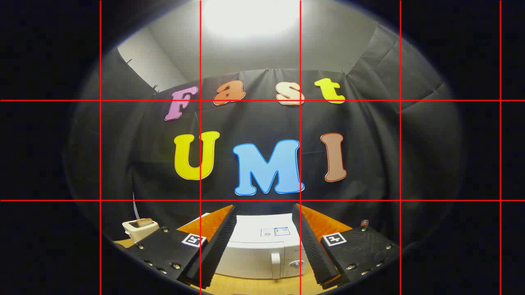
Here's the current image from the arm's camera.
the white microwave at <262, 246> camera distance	0.260 metres
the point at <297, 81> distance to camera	0.805 metres
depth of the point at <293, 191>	0.607 metres
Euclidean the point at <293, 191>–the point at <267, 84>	0.776 metres
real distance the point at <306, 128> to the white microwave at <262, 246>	0.636 metres
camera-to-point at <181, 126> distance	0.730 metres
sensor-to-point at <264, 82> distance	0.808 metres
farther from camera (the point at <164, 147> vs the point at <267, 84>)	The point at <267, 84>
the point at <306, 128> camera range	0.685 metres
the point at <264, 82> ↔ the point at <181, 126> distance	0.657 metres
